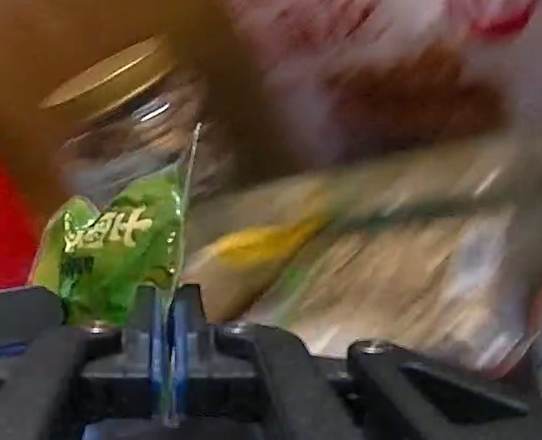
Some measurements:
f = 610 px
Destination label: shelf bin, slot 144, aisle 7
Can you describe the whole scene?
A dark gripper at the bottom of the view is holding a thin, clear edge of a shiny green packet with pale printed characters. Behind it are a jar with a metallic lid and some clear plastic packaging with brownish contents. The background is blurred, with brown, red and pinkish-white areas.
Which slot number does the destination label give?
Slot 144
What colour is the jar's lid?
Gold
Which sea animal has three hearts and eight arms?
An octopus
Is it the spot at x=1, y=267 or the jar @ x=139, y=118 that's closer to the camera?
the jar @ x=139, y=118
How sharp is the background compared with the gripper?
The background is smeared by blur, while the gripper looks clearer.
